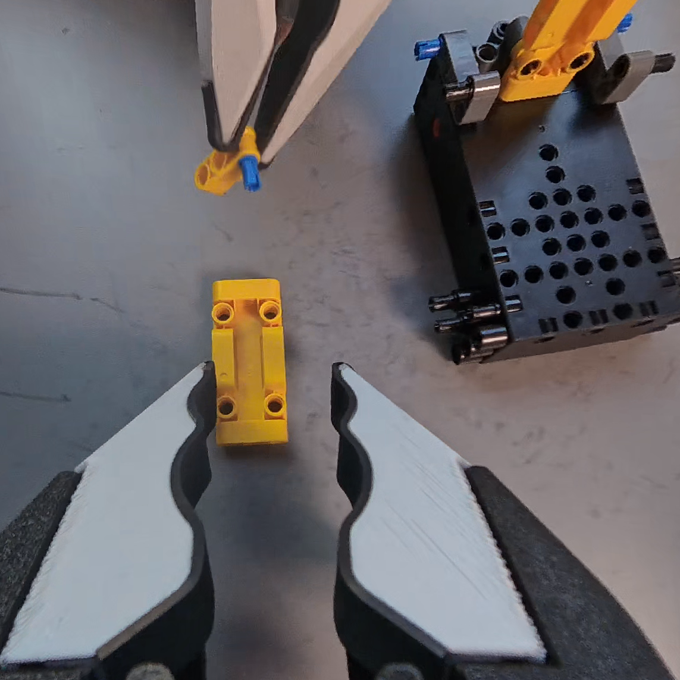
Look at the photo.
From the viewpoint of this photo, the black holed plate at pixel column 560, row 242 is 168 millimeters away.
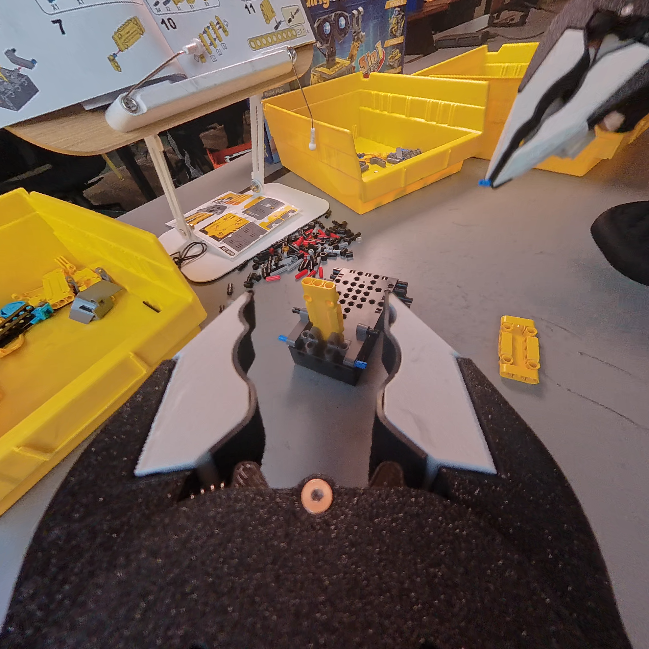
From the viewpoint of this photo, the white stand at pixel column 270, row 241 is 358 millimeters away.
